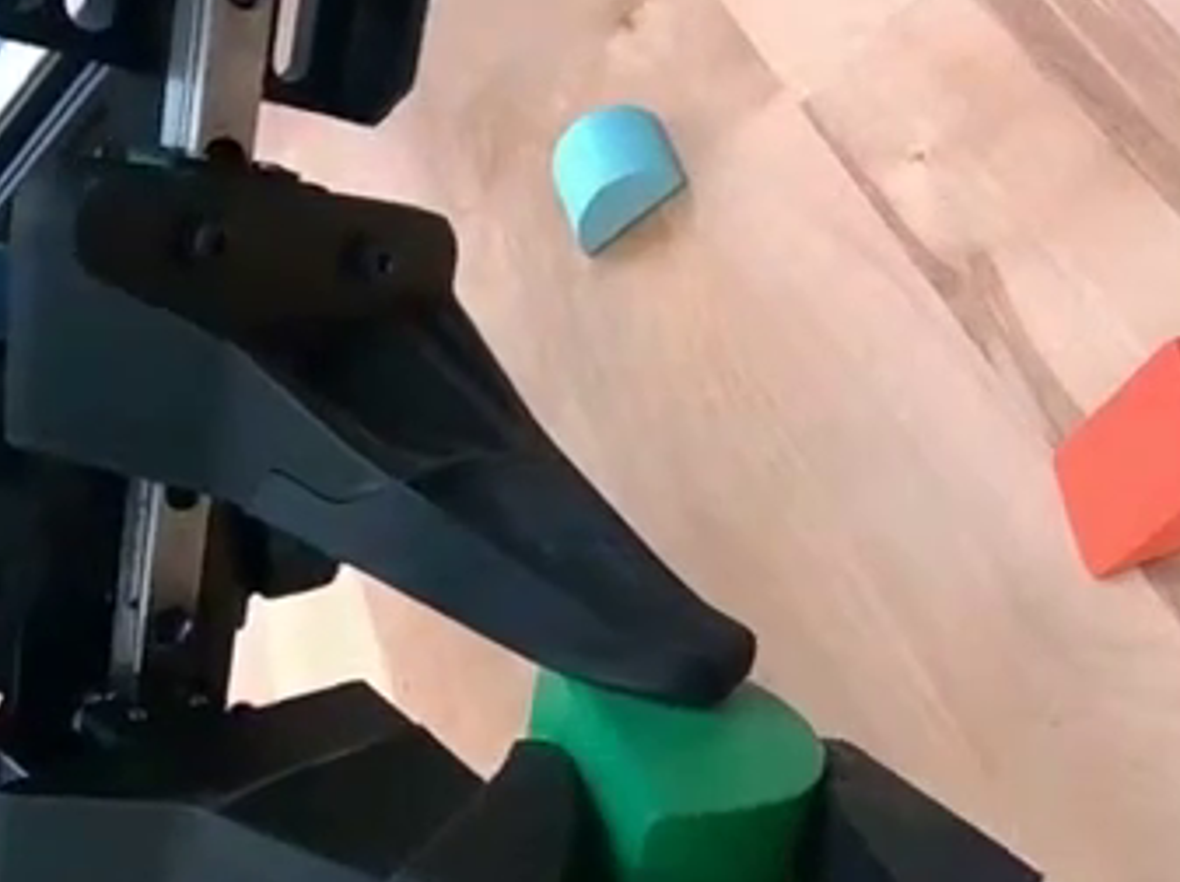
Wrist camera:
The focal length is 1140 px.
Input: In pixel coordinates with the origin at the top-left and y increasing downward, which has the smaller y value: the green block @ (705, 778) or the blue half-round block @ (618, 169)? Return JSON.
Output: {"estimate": "the blue half-round block"}
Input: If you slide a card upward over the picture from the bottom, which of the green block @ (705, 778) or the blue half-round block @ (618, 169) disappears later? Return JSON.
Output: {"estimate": "the blue half-round block"}
